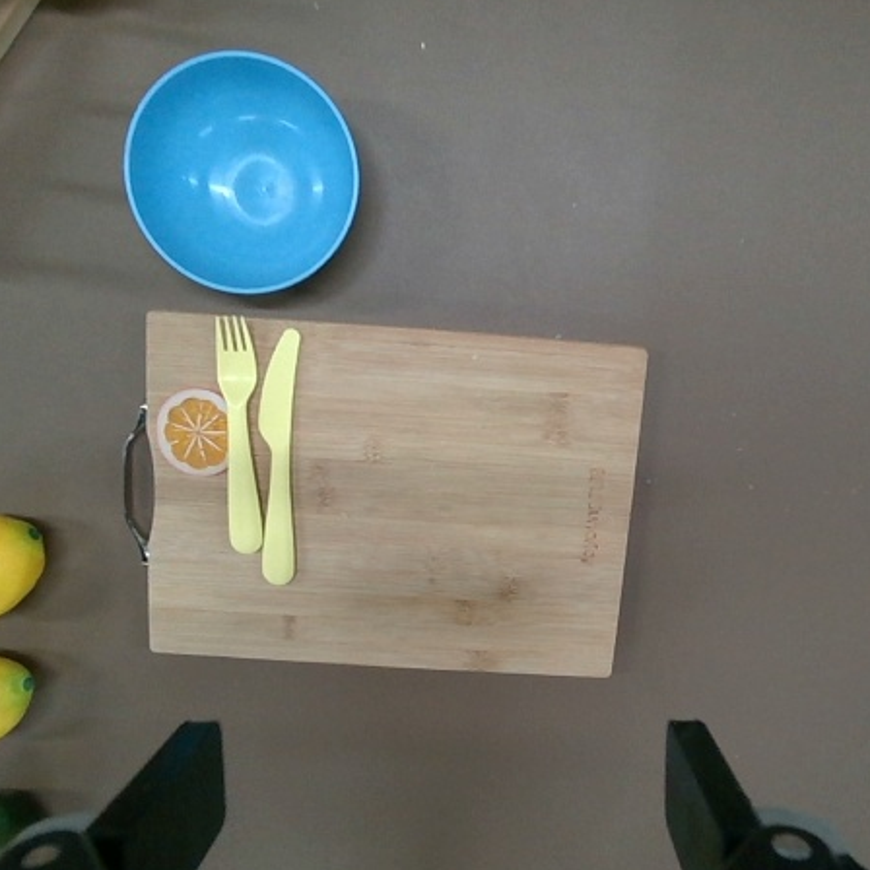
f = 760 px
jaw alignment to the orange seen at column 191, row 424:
Left 0.189 m; up 0.052 m.
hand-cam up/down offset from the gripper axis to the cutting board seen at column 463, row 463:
Up 0.025 m.
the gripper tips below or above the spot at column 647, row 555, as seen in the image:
Below.
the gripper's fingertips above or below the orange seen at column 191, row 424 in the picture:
Below.
